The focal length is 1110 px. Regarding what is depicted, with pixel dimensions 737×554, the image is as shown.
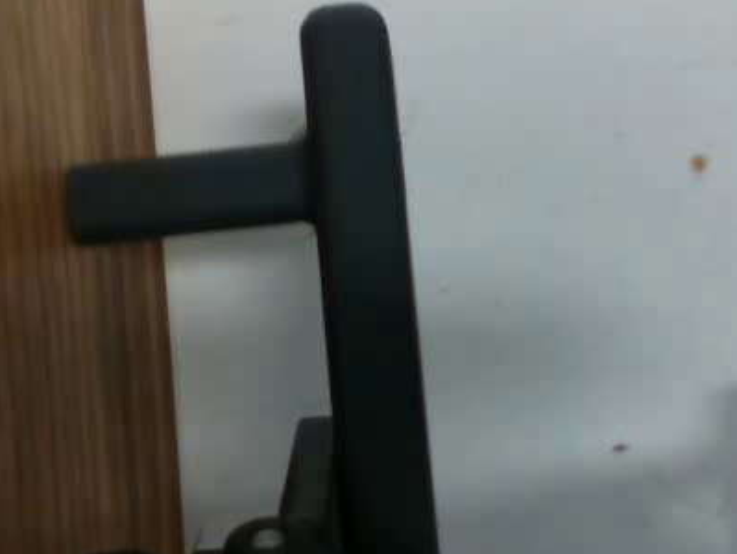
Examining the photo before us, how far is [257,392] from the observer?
238 millimetres

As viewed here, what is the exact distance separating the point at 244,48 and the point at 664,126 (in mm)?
93

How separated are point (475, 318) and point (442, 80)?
0.053 m

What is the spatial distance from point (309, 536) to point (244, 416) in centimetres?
10.4

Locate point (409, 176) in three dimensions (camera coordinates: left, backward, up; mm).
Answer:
(-9, -242, 22)

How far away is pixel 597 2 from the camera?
243 mm

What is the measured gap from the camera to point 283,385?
0.780 feet

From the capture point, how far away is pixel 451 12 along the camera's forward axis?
0.811ft

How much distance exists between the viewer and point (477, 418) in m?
0.233

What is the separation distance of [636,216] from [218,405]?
0.097m

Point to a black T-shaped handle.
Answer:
(359, 287)

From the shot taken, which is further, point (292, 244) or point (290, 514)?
point (292, 244)

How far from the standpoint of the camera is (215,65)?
25.1 cm

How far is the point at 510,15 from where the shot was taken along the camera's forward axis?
24.5 cm

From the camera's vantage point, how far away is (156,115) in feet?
0.821

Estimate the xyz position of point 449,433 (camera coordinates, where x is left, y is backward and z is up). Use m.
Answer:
(-0.017, -0.233, -0.033)

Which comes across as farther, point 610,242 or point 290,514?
point 610,242
